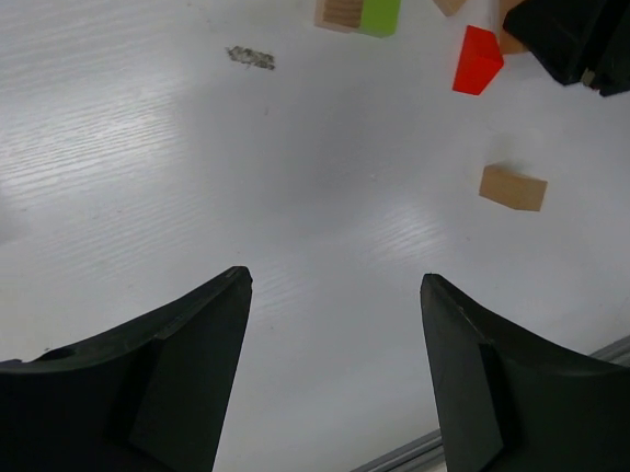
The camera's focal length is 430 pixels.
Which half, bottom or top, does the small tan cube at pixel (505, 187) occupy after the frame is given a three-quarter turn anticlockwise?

bottom

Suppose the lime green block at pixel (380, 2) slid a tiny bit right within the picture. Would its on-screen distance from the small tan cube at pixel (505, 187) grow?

no

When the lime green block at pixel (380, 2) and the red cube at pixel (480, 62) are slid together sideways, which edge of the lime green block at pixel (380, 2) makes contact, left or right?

right

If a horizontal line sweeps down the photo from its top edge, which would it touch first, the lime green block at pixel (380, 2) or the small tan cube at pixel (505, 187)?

the lime green block

